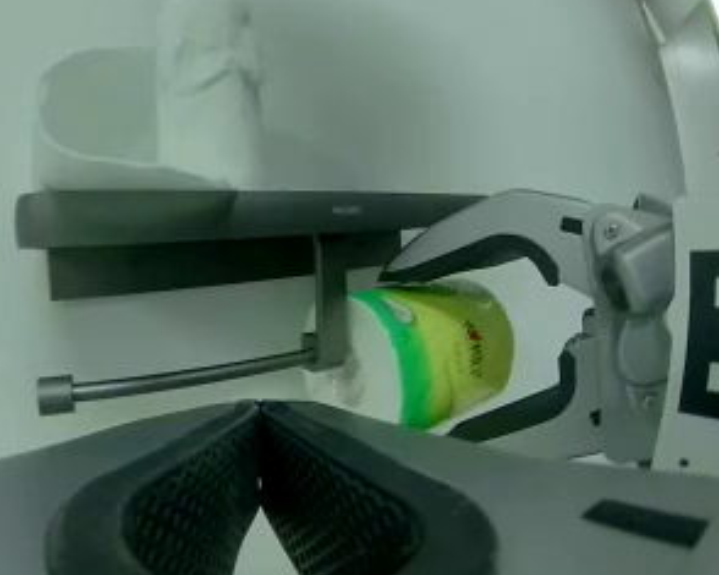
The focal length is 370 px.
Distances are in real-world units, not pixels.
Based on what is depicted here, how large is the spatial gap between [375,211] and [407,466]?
0.441 feet

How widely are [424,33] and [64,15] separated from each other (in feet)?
1.154

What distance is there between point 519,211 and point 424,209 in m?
0.058

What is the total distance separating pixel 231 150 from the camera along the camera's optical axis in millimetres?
140

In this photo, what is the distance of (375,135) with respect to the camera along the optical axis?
315 mm

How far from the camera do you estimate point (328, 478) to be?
85 millimetres

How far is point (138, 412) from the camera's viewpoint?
0.208 m

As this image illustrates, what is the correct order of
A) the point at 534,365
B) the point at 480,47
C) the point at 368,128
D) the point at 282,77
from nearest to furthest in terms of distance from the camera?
1. the point at 282,77
2. the point at 368,128
3. the point at 480,47
4. the point at 534,365

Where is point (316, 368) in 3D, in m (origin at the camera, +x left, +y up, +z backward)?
(0.022, -0.044, -0.199)

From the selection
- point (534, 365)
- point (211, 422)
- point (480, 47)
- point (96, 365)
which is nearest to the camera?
point (211, 422)

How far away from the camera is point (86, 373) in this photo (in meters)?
0.183

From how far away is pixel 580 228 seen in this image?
15.8 cm

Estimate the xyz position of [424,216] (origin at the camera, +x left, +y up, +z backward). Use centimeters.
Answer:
(-3.8, 4.0, -21.7)

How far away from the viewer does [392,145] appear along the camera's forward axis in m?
0.330

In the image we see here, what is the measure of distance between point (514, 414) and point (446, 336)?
0.173 feet

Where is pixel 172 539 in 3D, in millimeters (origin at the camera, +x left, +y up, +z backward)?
(37, -57, -68)

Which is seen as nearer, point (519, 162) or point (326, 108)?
point (326, 108)

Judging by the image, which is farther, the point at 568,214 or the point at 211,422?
the point at 568,214

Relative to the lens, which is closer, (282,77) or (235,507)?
(235,507)

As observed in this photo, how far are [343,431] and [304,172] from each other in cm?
21.8

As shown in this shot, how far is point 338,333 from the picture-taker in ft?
0.658

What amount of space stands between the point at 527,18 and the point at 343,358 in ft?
2.177

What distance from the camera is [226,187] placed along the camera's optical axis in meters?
0.136
